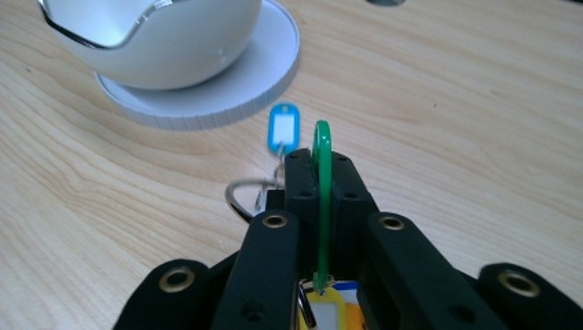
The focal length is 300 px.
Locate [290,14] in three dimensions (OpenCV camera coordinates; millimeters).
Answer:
(0, -148, 293)

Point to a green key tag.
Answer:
(321, 147)

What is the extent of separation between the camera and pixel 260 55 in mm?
239

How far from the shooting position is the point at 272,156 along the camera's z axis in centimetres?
20.7

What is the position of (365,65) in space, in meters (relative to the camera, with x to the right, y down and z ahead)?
(0.063, -0.085, 0.256)

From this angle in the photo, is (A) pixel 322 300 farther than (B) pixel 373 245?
Yes

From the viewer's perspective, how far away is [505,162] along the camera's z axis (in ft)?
0.672

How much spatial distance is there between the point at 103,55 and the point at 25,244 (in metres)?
0.120

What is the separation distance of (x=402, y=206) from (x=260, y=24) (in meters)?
0.193

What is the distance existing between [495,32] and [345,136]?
19.8cm

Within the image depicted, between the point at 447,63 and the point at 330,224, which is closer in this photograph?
the point at 330,224

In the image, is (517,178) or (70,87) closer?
(517,178)

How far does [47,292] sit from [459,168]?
0.850 ft

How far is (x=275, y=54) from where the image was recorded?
0.788 feet

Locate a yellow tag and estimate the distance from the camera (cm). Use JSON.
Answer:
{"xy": [323, 310], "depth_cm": 15.7}

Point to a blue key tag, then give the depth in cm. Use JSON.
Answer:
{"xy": [283, 129], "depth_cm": 20.4}

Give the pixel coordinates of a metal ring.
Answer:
[241, 197]

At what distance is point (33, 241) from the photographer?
17.5cm

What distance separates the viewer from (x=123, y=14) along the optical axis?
230 mm

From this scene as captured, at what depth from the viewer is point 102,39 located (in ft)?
0.697

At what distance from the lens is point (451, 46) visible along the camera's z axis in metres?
0.270
